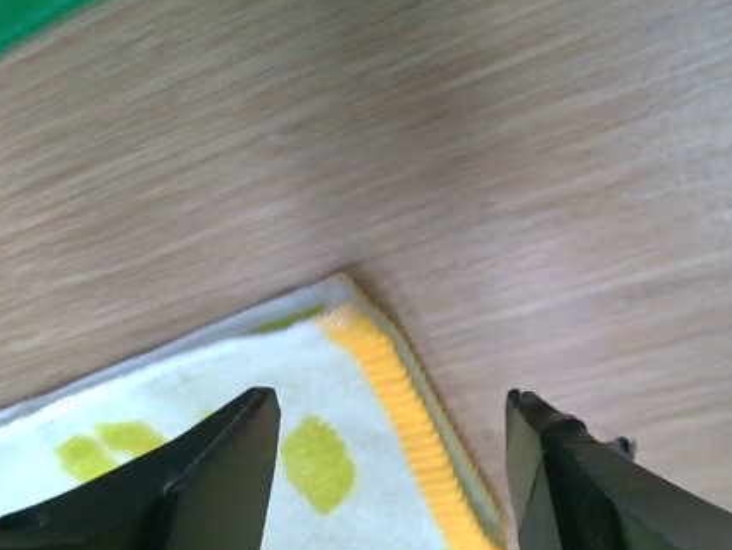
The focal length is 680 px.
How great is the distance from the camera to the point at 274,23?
0.19 metres

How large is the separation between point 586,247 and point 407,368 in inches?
2.62

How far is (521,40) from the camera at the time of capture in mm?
177

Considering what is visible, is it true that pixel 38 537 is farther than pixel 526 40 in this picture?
No

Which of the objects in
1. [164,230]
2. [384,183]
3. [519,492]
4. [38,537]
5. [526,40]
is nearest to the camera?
[38,537]

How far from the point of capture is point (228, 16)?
0.19 metres

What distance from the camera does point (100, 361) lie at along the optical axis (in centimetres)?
24.8

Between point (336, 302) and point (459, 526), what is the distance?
0.09 m

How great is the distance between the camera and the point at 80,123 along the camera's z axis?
212 mm

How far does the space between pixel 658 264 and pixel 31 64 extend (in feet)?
0.63

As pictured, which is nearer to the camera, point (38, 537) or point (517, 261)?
point (38, 537)

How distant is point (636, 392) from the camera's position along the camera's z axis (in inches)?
8.31

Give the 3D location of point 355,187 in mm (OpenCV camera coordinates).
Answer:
(-3, -26, 202)

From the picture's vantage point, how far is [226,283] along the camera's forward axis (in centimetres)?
22.5

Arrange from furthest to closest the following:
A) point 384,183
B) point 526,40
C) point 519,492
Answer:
point 384,183
point 526,40
point 519,492

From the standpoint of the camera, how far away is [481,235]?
201mm

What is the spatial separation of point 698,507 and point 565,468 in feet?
0.07

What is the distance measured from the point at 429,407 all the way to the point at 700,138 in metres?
0.11

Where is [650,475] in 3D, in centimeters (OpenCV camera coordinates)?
(4.2, 2.9, 9.5)

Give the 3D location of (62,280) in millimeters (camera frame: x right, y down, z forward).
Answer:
(-104, 2, 237)

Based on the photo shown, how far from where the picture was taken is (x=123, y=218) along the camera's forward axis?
22.2cm

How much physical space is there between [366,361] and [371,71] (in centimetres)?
8.6

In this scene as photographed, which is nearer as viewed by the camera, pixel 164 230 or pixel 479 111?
pixel 479 111
